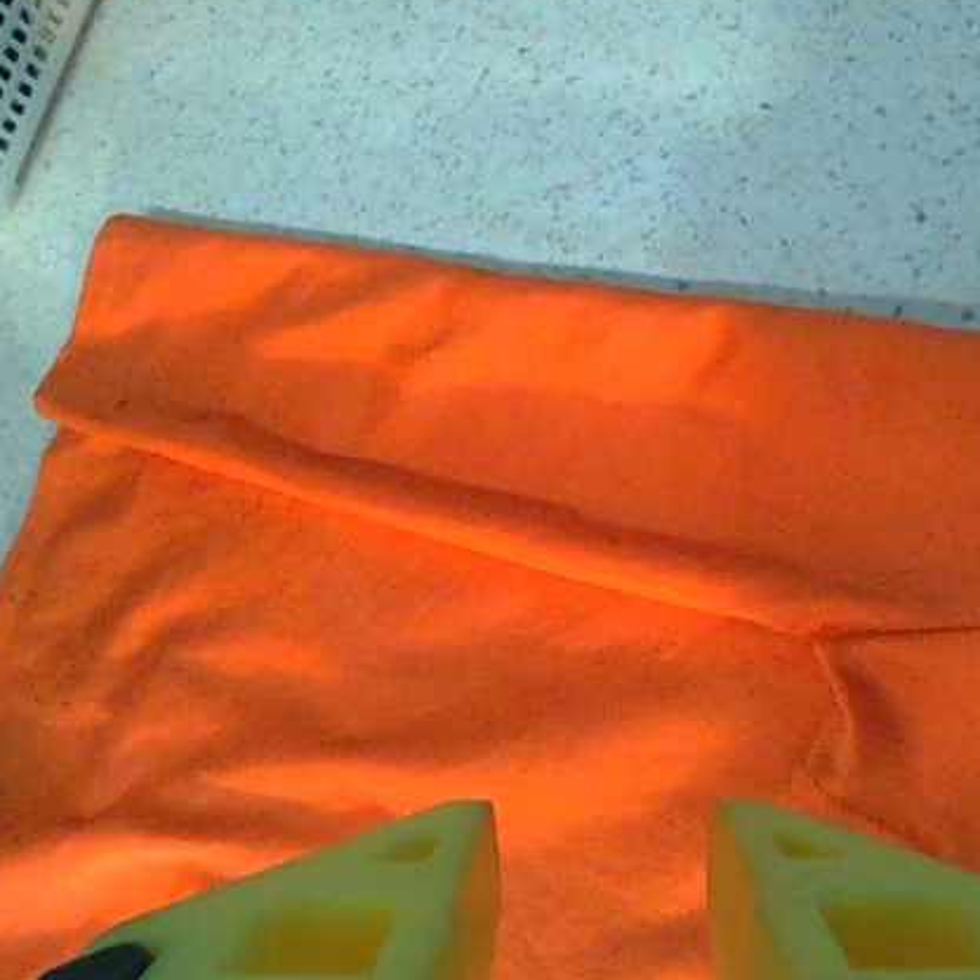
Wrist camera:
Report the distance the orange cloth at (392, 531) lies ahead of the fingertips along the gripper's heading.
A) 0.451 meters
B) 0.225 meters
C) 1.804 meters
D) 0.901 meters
B
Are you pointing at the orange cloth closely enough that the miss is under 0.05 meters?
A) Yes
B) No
B
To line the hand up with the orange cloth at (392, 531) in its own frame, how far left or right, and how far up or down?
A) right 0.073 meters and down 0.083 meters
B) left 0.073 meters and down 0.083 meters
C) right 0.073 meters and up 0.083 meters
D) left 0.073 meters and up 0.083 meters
B
